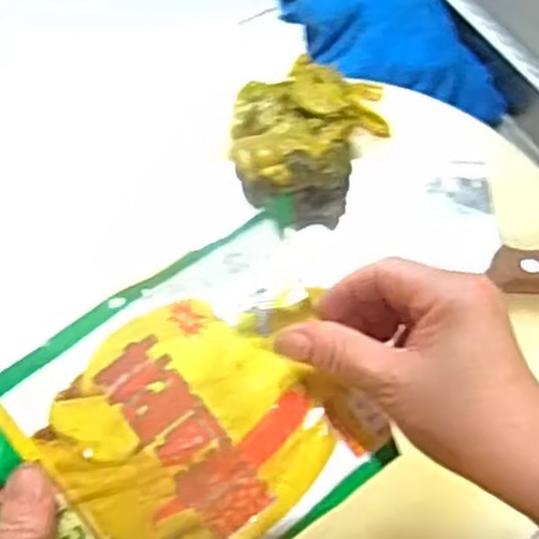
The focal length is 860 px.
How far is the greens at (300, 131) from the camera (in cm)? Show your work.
Edges: (304, 54), (304, 227)
True span ~ 12.2 cm
Apparent span = 227 - 54 = 173 px
Depth = focal length * true span / apparent span = 860 * 12.2 / 173 = 60.6 cm
